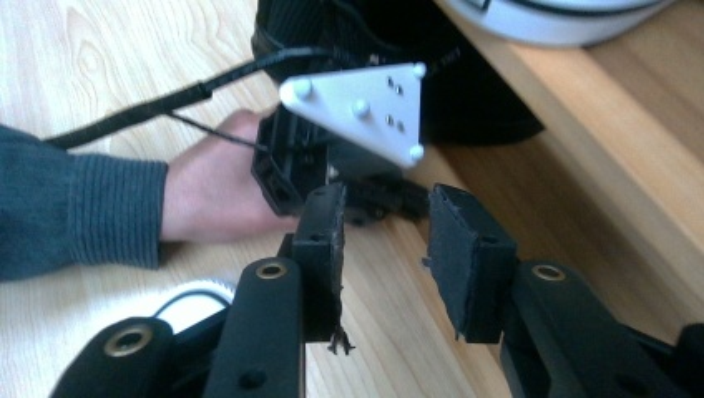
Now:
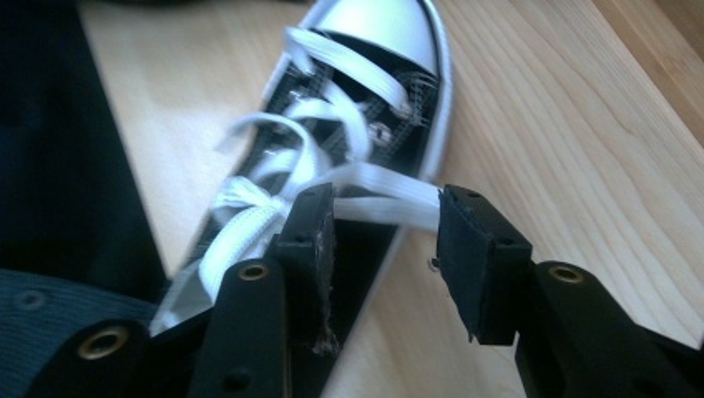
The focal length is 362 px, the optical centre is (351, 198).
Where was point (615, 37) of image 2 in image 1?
[420, 302]
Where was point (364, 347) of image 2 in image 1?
out of view
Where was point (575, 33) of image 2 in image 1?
[389, 299]
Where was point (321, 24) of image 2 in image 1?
hidden
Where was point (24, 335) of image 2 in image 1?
out of view
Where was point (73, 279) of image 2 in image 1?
out of view
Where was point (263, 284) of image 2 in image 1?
on the gripper
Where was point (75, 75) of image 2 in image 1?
out of view
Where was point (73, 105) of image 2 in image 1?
out of view
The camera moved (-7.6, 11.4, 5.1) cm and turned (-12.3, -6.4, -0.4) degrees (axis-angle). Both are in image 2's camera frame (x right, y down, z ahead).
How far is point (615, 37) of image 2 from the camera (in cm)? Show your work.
In image 1: (420, 302)
Lens distortion: small
With the camera's turn undone = (420, 302) rotated by (12.3, 6.4, 0.4) degrees = (459, 224)
Parallax in y = 224 − 37 = 187 px
Pixels from centre = 224 − 198 = 26 px
Depth = (focal length × move down − pixels from centre × move ahead) ÷ parallax = (362 × 11.4 − 26 × 5.1) ÷ 187 = (4126.8 − 132.6) ÷ 187 = 3994.2 ÷ 187 = 21.4 cm
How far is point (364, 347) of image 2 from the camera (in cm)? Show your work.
In image 1: out of view, so can't triangulate
Depth by eye ≈ 17.3 cm
